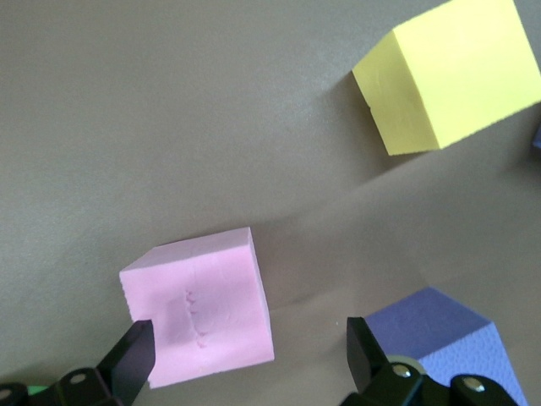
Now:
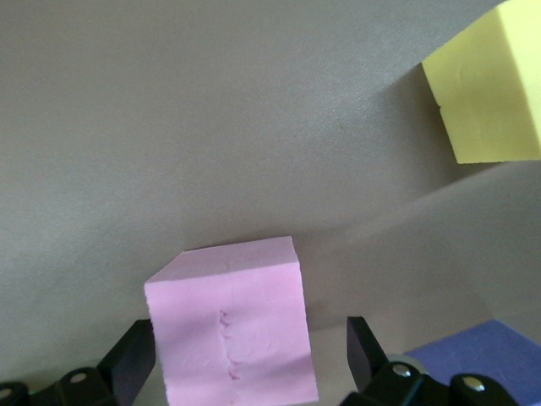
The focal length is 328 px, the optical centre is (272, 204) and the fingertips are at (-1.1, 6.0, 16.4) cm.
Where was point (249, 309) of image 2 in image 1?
[211, 287]
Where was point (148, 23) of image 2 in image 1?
[109, 45]
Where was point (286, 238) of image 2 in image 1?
[245, 228]
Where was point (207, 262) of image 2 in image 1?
[174, 252]
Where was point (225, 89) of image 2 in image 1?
[183, 101]
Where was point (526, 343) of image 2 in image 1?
[449, 302]
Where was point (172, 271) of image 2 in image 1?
[144, 261]
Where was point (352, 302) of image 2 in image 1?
[308, 281]
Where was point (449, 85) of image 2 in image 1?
[373, 90]
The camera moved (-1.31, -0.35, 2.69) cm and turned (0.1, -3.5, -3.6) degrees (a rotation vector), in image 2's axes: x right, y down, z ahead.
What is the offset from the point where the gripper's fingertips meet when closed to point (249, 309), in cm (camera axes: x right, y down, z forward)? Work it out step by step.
In image 1: (211, 287)
Lens distortion: small
Corrected for the turn = (211, 287) rotated by (-0.1, 3.5, 3.6) degrees = (226, 283)
Shift in y = 283 - 309 = -26 px
Pixels from centre = 283 - 204 = 79 px
Depth = (focal length * move down - pixels from centre * move ahead) / shift = (328 * (-0.35) - 79 * 2.69) / (-26) = (-114.8 - 212.51) / (-26) = -327.31 / (-26) = 12.6 cm
Right of the camera = (x - centre x) * depth / focal length = (249 - 272) * 12.6 / 328 = -0.9 cm
Down from the camera = (y - centre y) * depth / focal length = (309 - 204) * 12.6 / 328 = 4.0 cm
From the fingertips = (right, down, depth) - fingertips = (-0.9, 4.0, 12.6) - (-1.1, 6.0, 16.4) = (0.2, -2.0, -3.8) cm
Is that point where the fingertips would close? no
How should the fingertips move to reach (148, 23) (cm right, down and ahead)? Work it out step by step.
In image 1: (109, 45)
Lens distortion: small
Corrected for the turn = (109, 45) rotated by (-0.1, 3.5, 3.6) degrees = (143, 41)
Shift in y = 41 - 23 = 18 px
Pixels from centre = 41 - 204 = -163 px
Depth = (focal length * move down - pixels from centre * move ahead) / shift = (328 * (-0.35) - (-163) * 2.69) / 18 = (-114.8 - (-438.47)) / 18 = 323.67 / 18 = 18.0 cm
Right of the camera = (x - centre x) * depth / focal length = (148 - 272) * 18.0 / 328 = -6.8 cm
Down from the camera = (y - centre y) * depth / focal length = (23 - 204) * 18.0 / 328 = -9.9 cm
From the fingertips = (right, down, depth) - fingertips = (-6.8, -9.9, 18.0) - (-1.1, 6.0, 16.4) = (-5.7, -15.9, 1.6) cm
Is that point where the fingertips would close? no
